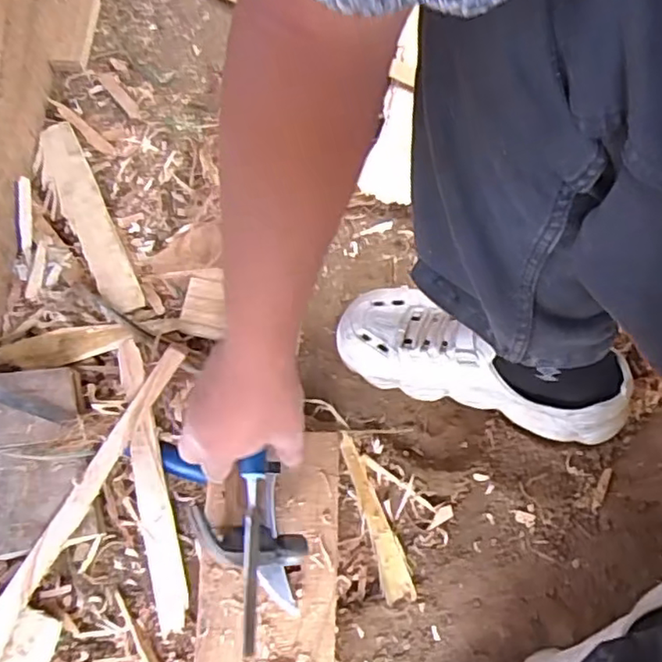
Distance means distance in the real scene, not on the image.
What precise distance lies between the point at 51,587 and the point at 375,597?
300mm

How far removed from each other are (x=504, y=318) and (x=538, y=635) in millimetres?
311

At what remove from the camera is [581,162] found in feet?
0.979

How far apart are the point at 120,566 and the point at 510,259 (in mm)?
459

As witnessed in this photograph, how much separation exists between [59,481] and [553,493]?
18.35 inches

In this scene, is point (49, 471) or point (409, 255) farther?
point (409, 255)

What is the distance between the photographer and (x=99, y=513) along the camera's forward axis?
0.581m

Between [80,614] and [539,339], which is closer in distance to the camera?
[539,339]

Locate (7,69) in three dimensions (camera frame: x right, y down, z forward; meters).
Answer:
(-0.380, -0.308, 0.724)

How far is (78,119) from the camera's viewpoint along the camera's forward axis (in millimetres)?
771

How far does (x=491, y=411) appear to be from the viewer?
2.074 ft

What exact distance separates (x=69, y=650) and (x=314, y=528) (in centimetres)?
25.0

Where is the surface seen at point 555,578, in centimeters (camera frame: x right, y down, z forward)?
(20.9, 23.0, 57.7)

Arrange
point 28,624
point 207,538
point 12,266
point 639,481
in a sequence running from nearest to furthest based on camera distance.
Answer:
point 207,538
point 28,624
point 639,481
point 12,266

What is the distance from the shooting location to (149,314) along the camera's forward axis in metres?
0.671

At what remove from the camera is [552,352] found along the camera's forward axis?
49.3 centimetres

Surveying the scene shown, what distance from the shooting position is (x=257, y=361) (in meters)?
0.400

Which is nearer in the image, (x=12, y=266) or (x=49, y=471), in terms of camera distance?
(x=49, y=471)

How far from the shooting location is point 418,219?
457 mm

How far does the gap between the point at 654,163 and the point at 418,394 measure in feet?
1.282

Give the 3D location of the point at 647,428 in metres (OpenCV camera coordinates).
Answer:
(0.318, 0.098, 0.623)

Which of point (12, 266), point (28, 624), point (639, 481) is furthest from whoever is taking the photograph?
point (12, 266)

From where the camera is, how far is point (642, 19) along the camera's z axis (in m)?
0.237
